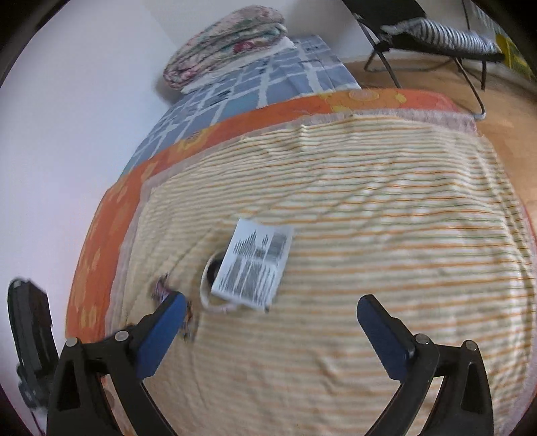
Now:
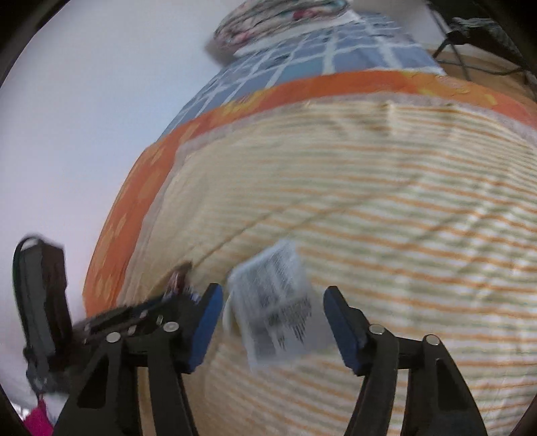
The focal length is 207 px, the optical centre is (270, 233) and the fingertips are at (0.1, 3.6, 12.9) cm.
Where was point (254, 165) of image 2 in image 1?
[207, 189]
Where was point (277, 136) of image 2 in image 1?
[221, 165]
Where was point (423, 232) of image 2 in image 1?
[326, 210]
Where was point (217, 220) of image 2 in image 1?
[184, 233]
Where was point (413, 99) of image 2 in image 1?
[322, 118]
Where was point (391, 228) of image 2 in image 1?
[303, 212]
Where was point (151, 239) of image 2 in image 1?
[131, 260]
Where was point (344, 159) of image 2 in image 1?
[270, 174]
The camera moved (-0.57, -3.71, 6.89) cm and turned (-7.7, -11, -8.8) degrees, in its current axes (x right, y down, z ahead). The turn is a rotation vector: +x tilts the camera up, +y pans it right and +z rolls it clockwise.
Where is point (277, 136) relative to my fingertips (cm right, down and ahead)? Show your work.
In image 1: (221, 165)
Lens distortion: small
With the camera's turn undone = (221, 165) rotated by (7.7, 11, 8.8) degrees = (273, 131)
Shift in y = 131 − 136 = -5 px, too small to triangulate
Depth by eye ≈ 21.9 cm
Right of the camera ≈ 0.8 cm
Down from the camera ≈ -11.1 cm
From the fingertips = (right, down, depth) − fingertips = (0.8, -11.1, 21.9) − (0.1, 3.6, 12.9) = (0.7, -14.7, 9.0) cm
Would closing now pinch that exact spot? no
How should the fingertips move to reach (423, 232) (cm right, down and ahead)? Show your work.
In image 1: (326, 210)
Lens distortion: too large to triangulate
Depth by eye ≈ 11.2 cm
Right of the camera ≈ 10.4 cm
Down from the camera ≈ 0.0 cm
From the fingertips = (right, down, depth) − fingertips = (10.4, 0.0, 11.2) − (0.1, 3.6, 12.9) = (10.3, -3.6, -1.7) cm
Would closing now pinch that exact spot? no
